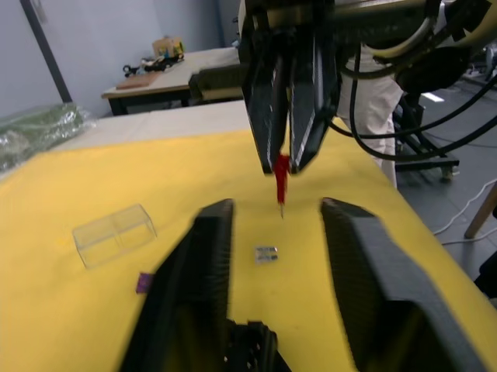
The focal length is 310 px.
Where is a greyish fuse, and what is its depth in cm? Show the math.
Location: (265, 253)
Opposite edges: (255, 254), (277, 254)
Size in the image = 277 - 255 = 22 px
True size: about 1.8 cm
Depth = focal length * true size / size in the image = 310 * 1.8 / 22 = 25.4 cm
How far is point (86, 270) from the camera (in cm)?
25.7
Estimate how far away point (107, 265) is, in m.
0.259
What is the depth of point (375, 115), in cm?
104.1
